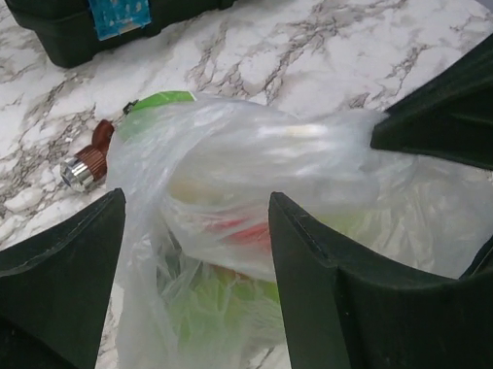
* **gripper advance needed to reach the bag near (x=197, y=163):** 1.3 in
